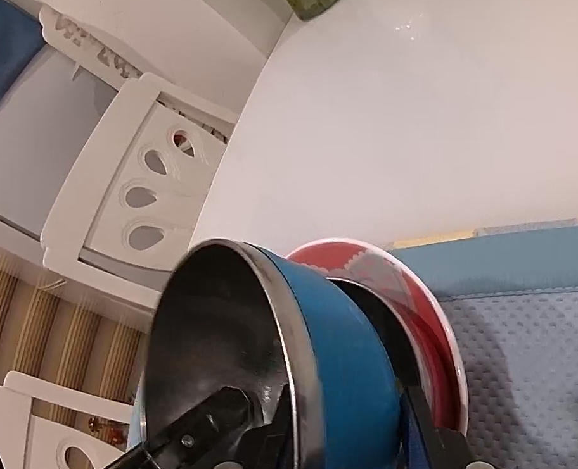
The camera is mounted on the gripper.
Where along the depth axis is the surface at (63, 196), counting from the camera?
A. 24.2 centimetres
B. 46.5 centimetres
B. 46.5 centimetres
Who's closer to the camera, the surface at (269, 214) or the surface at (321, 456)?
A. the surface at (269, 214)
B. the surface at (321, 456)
B. the surface at (321, 456)
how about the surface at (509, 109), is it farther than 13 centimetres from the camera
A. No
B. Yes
B. Yes
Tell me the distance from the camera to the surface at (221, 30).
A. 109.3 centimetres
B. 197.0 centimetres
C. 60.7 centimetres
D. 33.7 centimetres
C. 60.7 centimetres
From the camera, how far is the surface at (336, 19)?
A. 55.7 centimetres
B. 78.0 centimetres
A. 55.7 centimetres
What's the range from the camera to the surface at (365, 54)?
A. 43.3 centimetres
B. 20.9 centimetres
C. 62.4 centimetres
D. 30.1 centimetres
A. 43.3 centimetres
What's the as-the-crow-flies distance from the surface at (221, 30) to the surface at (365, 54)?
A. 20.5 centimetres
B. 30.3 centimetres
B. 30.3 centimetres
